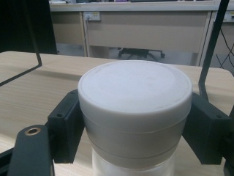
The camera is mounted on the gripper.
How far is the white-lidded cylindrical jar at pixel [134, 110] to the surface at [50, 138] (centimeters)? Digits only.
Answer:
3.9
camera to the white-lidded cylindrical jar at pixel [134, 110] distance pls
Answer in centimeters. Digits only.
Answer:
6.0
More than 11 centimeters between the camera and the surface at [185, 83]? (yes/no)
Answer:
no
